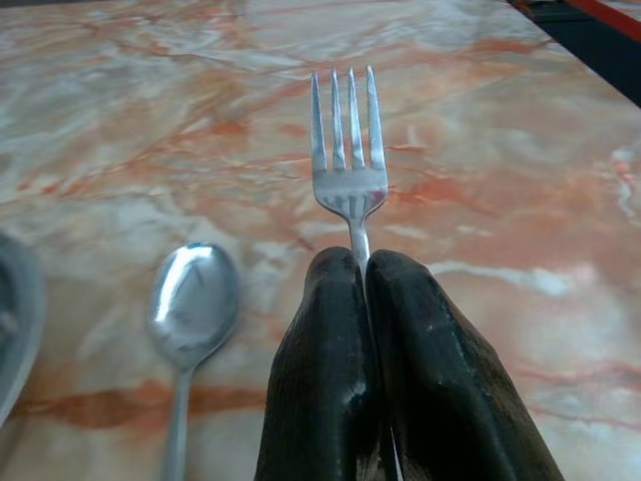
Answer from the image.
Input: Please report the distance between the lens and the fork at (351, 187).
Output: 124 mm
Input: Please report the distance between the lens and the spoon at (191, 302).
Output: 172 mm
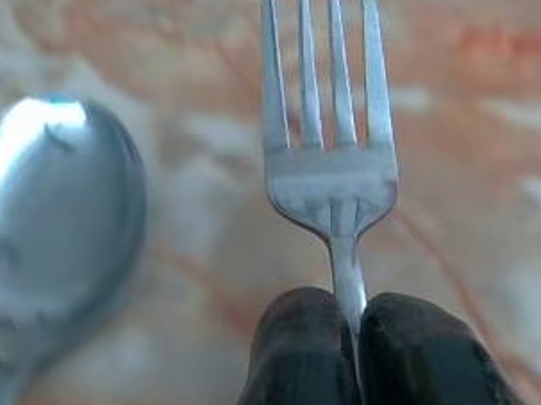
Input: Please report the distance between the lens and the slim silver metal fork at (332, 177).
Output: 134 mm
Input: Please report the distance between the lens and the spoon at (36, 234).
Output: 134 mm
